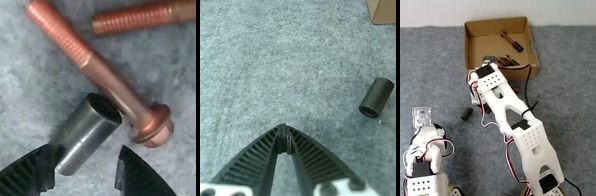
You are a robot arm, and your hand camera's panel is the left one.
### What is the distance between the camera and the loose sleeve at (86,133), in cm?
10.9 cm

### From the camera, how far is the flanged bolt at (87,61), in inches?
4.3 in

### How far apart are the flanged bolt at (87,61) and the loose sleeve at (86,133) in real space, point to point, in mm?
27 mm

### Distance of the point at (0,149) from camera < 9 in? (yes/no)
Yes

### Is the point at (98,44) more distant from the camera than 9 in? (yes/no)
No

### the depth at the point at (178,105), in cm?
12.9 cm

